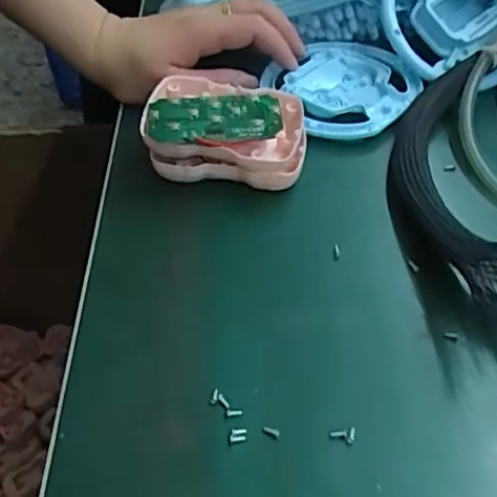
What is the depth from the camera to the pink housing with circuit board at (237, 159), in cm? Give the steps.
Opposite edges: (139, 126), (307, 141)
Physical size parallel to the image plane ≈ 10.0 cm
Size in the image = √((307 − 139)² + (141 − 126)²) = 169 px
Focal length ≈ 620 px
Distance from the camera = focal length × physical size / size in the image = 620 × 10.0 / 169 = 36.7 cm
